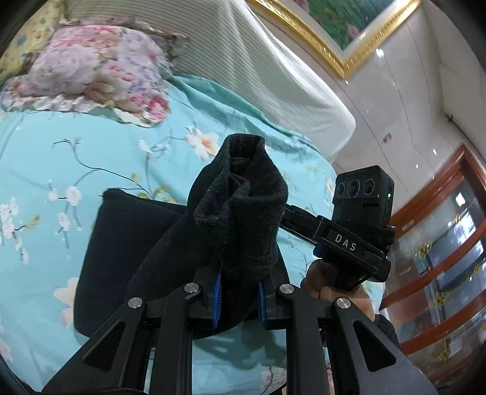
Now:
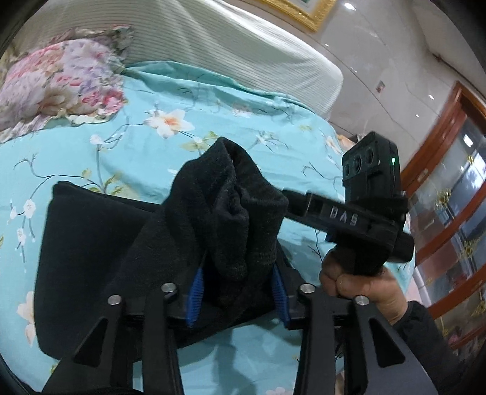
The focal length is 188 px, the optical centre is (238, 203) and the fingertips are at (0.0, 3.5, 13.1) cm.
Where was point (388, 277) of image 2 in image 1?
[363, 294]
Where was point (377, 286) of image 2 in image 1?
[353, 300]
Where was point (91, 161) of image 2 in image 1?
[139, 167]
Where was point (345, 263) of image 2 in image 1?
[329, 277]
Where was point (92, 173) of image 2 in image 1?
[141, 179]
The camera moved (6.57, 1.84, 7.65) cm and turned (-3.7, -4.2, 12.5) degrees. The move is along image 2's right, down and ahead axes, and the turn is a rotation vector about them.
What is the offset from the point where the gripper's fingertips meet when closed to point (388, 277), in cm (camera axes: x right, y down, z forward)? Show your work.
In image 1: (363, 294)
Lens distortion: too large to triangulate
Estimated depth ~ 13.2 cm
Right of the camera ~ 15.0 cm
Down from the camera ~ 7.4 cm
Offset = (right, down, depth) - fingertips = (15.0, 7.4, 13.2) - (0.0, 3.5, 13.1) = (15.0, 3.9, 0.1) cm
Between the fingers? no
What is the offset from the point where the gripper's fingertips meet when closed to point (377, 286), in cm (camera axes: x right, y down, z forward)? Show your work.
In image 1: (353, 300)
Lens distortion: too large to triangulate
Estimated depth ~ 12.6 cm
Right of the camera ~ 12.9 cm
Down from the camera ~ 7.7 cm
Offset = (right, down, depth) - fingertips = (12.9, 7.7, 12.6) - (0.0, 3.5, 13.1) = (12.9, 4.2, -0.5) cm
Between the fingers? no
